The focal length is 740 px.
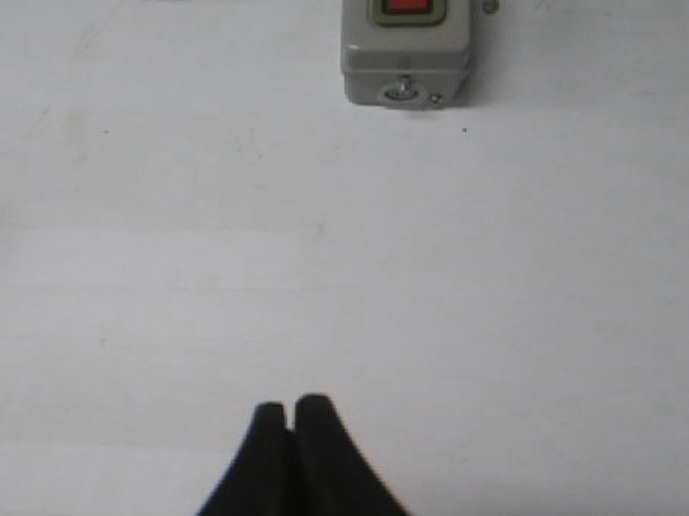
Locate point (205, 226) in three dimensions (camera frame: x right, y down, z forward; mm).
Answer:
(-68, -16, 360)

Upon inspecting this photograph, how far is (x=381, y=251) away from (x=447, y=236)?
3.2 cm

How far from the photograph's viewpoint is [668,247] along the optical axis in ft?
1.17

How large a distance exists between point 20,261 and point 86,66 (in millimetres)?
112

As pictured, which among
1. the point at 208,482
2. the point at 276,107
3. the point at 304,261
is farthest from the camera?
the point at 276,107

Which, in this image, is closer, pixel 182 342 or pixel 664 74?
pixel 182 342

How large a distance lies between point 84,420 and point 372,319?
139 millimetres

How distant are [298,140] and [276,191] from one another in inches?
1.19

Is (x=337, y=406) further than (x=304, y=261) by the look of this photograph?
No

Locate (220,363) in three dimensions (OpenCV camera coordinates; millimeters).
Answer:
(-57, 49, 340)

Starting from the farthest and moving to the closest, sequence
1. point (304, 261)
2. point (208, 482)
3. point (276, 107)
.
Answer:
point (276, 107) > point (304, 261) > point (208, 482)

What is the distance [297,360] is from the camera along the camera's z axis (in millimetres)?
341

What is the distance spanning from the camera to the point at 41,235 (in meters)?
0.36

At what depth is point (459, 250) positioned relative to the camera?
357 mm

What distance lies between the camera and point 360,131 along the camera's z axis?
1.238ft

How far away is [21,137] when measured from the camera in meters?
0.37

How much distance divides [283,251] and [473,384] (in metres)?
0.11

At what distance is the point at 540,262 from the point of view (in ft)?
1.16

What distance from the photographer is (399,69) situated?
13.64 inches

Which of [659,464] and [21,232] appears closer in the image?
[659,464]

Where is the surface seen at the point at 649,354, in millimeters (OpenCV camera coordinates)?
(134, 42, 341)

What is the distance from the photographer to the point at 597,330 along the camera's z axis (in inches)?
13.56
